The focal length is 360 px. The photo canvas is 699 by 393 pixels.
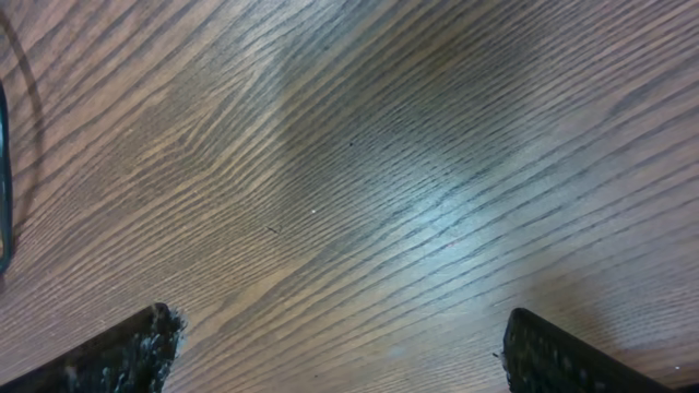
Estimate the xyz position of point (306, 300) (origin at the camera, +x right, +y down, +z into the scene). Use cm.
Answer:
(-2.5, 6.7, 22.3)

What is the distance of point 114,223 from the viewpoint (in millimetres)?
209

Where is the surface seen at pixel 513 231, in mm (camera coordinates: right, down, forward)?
(86, 19, 181)

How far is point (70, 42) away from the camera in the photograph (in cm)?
15.7

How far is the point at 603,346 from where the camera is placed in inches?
8.47

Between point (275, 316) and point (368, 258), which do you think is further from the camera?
point (275, 316)

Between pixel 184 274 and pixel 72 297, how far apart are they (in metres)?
0.10

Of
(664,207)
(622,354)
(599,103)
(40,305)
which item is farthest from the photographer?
(40,305)

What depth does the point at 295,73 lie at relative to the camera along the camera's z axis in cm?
15.3

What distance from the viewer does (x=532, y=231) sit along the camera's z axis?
18.0 cm

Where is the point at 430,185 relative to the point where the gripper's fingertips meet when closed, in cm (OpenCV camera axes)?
(4.1, -4.0, 7.8)

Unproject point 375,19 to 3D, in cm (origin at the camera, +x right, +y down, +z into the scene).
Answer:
(1.1, -6.9, 13.9)

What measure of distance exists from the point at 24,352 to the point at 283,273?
0.840 ft

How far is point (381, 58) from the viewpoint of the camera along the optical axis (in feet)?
0.48

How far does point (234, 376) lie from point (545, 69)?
28.8cm

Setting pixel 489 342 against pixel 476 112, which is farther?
pixel 489 342

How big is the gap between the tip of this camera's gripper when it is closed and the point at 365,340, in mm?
155

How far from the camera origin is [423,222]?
0.18m

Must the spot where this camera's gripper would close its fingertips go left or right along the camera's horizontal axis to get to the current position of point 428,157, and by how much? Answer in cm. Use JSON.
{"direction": "right", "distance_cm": 3.9}

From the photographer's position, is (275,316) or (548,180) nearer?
(548,180)

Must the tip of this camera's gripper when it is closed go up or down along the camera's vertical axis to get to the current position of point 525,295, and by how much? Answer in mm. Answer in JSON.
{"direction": "down", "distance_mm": 22}

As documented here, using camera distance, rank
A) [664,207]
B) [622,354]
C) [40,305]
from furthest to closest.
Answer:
[40,305], [622,354], [664,207]

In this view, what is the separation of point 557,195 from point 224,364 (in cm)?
25.4

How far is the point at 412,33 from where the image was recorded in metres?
0.14

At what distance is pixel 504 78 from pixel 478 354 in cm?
17.7

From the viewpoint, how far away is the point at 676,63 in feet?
0.44
